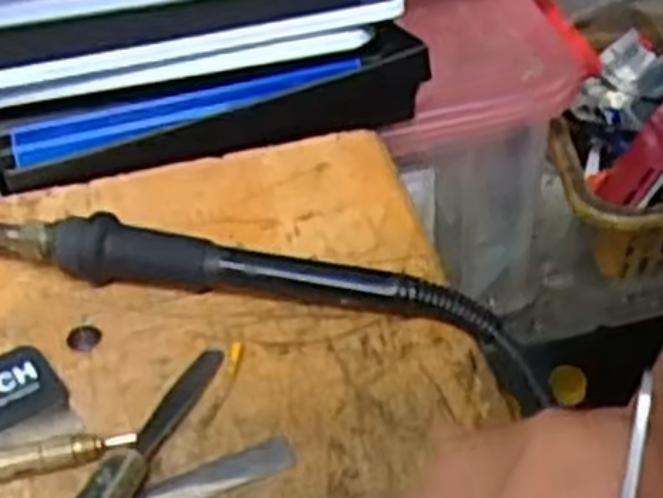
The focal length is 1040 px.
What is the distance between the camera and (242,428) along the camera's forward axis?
29.5 cm

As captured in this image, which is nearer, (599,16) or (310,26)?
(310,26)

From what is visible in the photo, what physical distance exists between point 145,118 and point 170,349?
0.356 feet

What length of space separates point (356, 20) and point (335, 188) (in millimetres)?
77

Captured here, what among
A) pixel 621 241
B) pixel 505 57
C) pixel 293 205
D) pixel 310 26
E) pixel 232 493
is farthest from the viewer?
pixel 621 241

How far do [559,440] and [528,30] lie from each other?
37.3 centimetres

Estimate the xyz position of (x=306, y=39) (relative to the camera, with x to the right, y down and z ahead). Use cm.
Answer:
(-1.0, -8.0, 41.2)

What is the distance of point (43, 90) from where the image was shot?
39.0 cm

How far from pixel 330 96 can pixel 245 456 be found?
178 mm

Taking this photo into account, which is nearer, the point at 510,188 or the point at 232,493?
the point at 232,493

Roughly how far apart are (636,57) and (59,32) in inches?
15.08

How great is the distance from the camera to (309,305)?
1.081ft

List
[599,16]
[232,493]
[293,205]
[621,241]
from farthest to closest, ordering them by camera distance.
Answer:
1. [599,16]
2. [621,241]
3. [293,205]
4. [232,493]

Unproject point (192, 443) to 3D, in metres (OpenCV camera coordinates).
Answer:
(-0.039, 0.055, 0.291)

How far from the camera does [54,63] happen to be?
386mm

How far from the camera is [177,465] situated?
28.4cm

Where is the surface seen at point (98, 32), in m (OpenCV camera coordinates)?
(-0.085, -0.078, 0.388)

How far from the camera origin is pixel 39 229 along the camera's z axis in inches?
13.47

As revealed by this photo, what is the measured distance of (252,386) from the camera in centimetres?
30.6

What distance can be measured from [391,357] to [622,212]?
0.877 ft

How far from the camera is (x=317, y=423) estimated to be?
0.968 feet

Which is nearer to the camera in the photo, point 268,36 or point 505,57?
point 268,36

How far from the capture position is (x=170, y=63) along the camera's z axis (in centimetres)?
40.1
